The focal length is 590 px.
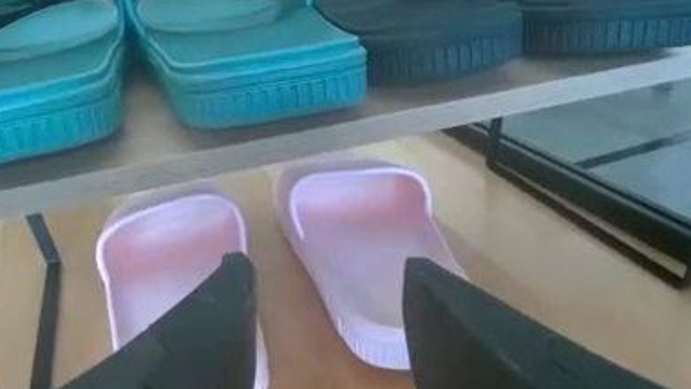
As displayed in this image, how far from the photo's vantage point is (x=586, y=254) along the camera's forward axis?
41.6cm

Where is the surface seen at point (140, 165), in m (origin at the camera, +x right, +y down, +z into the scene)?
(-0.079, -0.011, 0.220)

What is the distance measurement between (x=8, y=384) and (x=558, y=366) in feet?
1.110

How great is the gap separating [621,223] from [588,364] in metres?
0.397

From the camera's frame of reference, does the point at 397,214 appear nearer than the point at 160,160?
No

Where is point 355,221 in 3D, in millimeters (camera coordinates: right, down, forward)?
(6, 20, 440)

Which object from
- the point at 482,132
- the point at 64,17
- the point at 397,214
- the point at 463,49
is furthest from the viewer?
the point at 482,132

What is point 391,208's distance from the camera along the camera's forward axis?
0.436 metres

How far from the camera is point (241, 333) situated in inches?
3.16

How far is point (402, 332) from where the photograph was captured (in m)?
0.302

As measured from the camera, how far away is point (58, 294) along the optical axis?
392 millimetres

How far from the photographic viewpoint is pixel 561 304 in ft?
1.208

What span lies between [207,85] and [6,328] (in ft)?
0.849

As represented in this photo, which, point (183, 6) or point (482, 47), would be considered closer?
point (482, 47)

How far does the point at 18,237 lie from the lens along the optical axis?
1.526 ft

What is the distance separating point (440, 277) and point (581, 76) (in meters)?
0.217

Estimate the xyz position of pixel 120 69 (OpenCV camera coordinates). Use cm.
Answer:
(-10.4, -5.7, 26.2)

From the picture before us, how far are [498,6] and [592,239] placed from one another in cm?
22.7

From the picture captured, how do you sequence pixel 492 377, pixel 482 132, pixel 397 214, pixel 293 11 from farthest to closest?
pixel 482 132 → pixel 397 214 → pixel 293 11 → pixel 492 377

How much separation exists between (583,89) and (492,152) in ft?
0.864

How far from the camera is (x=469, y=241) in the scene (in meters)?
0.435

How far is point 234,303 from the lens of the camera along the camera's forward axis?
0.083m

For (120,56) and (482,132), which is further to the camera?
(482,132)
